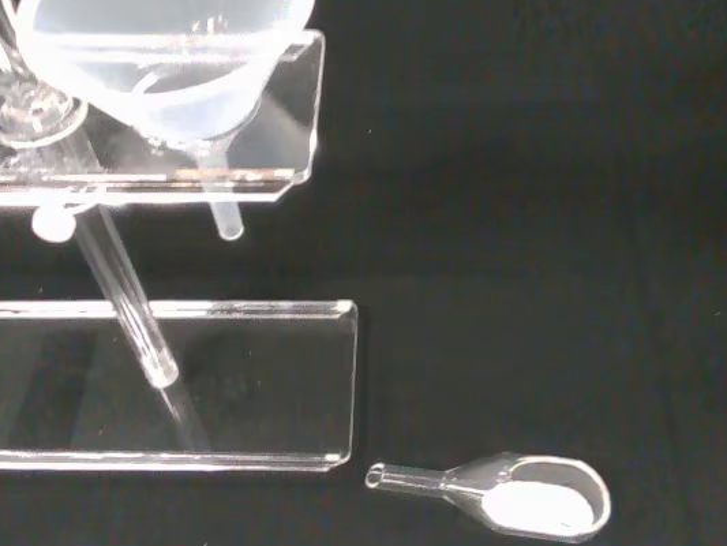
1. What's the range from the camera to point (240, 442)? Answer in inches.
16 inches.
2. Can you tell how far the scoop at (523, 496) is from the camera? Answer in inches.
15 inches.
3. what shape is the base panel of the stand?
a flat rectangle
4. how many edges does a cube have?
a cube has twelve edges.
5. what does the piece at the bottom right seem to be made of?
it seems to be made of clear glass.
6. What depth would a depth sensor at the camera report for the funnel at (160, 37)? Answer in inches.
11 inches.
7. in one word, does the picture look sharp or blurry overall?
blurry
